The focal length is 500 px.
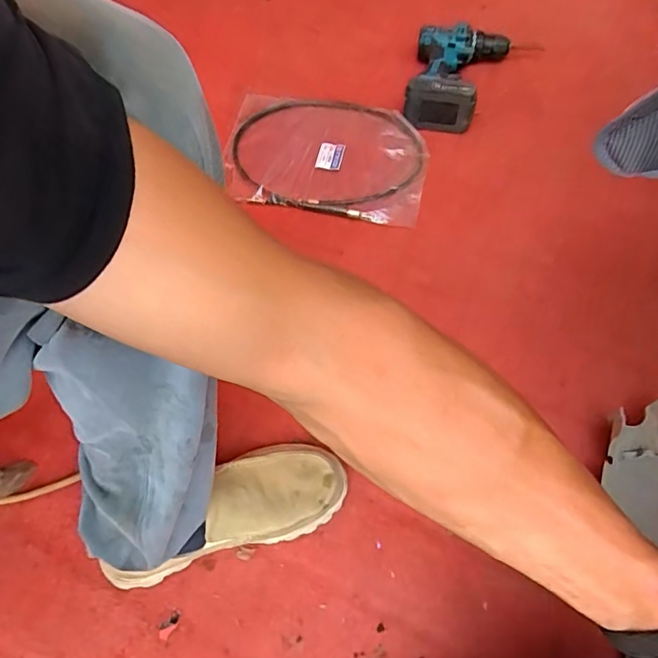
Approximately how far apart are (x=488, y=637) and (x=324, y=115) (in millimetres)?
802

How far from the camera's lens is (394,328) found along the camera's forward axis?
245 mm

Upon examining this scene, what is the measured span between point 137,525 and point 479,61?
35.64 inches

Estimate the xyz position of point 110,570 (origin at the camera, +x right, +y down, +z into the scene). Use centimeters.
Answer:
(-23.5, 26.0, 54.1)

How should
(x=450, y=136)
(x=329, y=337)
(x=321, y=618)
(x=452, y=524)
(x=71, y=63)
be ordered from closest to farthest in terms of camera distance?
(x=71, y=63)
(x=329, y=337)
(x=452, y=524)
(x=321, y=618)
(x=450, y=136)

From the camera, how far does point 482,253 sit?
735mm

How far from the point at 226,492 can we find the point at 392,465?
0.314 m

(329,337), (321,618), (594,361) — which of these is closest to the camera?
(329,337)

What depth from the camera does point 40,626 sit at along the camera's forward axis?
0.550 m

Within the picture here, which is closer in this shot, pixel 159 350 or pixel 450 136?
pixel 159 350

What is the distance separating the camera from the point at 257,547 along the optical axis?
22.60 inches

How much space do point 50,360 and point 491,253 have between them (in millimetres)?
597

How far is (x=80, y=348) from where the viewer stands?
1.009ft

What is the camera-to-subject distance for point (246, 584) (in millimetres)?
559

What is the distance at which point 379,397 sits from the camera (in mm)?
246

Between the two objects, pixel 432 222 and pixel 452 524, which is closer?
pixel 452 524

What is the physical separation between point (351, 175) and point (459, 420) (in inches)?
25.97

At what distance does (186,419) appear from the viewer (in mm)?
381

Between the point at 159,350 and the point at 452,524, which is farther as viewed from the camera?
the point at 452,524

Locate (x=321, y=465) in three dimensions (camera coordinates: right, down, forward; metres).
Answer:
(-0.008, 0.153, 0.564)

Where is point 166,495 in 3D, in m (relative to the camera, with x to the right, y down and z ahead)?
(-0.133, 0.136, 0.410)

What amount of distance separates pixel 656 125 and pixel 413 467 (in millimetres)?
447

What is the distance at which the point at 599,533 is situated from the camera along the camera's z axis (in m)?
0.259
